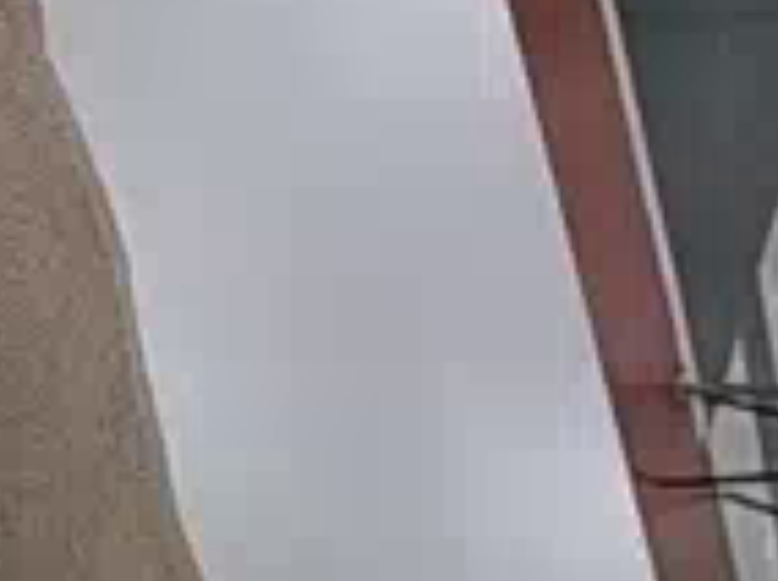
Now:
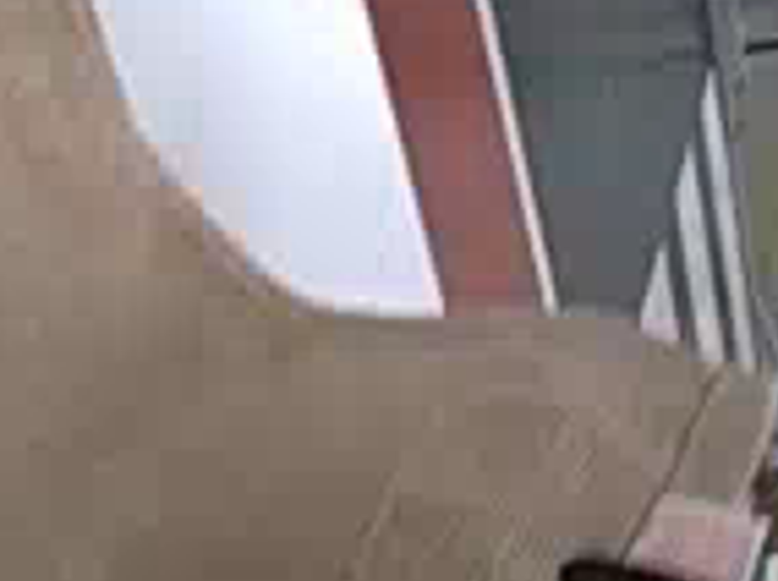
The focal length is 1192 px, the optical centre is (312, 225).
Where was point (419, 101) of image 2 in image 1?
[529, 52]
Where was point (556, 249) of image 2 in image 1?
[670, 204]
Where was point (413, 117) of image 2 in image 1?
[523, 69]
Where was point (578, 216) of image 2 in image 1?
[692, 170]
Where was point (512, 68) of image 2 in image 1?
[624, 18]
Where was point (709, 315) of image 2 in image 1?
out of view
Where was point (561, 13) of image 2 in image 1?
out of view
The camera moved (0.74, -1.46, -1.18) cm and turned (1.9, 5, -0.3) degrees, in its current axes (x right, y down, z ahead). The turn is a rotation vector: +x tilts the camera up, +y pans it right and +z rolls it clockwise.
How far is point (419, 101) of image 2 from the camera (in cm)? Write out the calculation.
Same point in image 1: (529, 52)
Lens distortion: small
With the camera's turn undone = (529, 52) rotated by (-1.9, -5, 0.3) degrees = (423, 95)
Parallax in y = 95 - 101 = -6 px, too small to triangulate
Depth by eye ~ 272.7 cm
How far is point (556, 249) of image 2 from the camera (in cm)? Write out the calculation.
Same point in image 1: (670, 204)
Lens distortion: small
With the camera's turn undone = (670, 204) rotated by (-1.9, -5, 0.3) degrees = (559, 245)
Parallax in y = 245 - 249 = -4 px, too small to triangulate
Depth by eye ~ 367.3 cm
